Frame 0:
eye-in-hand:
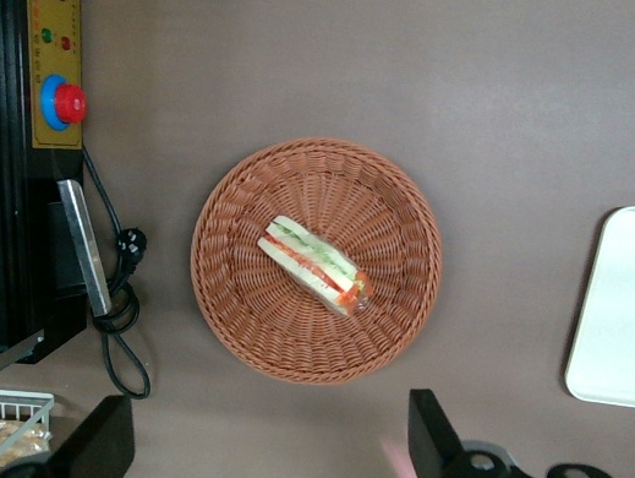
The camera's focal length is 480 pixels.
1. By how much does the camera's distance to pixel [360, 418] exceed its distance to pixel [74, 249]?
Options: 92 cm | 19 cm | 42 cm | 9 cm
9 cm
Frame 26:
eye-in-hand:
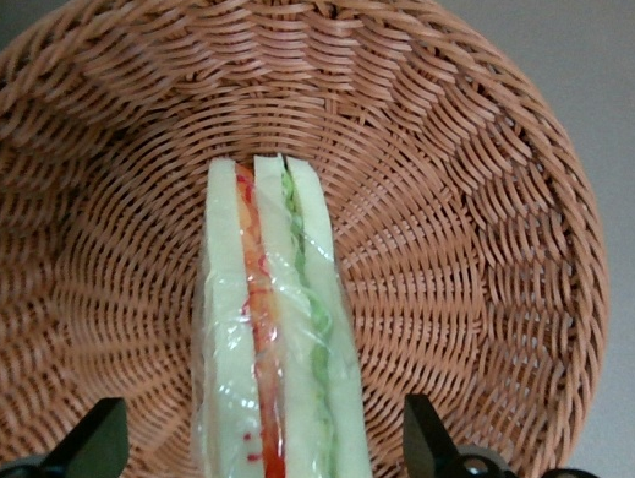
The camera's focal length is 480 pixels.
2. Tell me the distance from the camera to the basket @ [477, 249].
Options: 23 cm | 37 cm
23 cm
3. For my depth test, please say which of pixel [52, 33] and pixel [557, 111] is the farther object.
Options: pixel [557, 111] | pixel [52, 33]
pixel [557, 111]
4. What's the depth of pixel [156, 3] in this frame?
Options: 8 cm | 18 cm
18 cm
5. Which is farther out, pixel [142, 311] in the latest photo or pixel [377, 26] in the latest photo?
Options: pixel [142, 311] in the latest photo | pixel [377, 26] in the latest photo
pixel [142, 311] in the latest photo
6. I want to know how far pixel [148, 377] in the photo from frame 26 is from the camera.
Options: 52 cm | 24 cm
24 cm
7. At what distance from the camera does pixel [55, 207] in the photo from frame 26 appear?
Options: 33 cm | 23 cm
23 cm
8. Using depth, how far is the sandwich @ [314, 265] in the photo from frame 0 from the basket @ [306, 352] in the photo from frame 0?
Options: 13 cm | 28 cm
13 cm
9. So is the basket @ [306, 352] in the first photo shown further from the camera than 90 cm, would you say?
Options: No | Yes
No
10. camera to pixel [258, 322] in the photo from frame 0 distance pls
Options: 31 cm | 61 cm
61 cm
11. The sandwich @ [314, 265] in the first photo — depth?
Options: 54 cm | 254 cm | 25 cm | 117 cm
54 cm
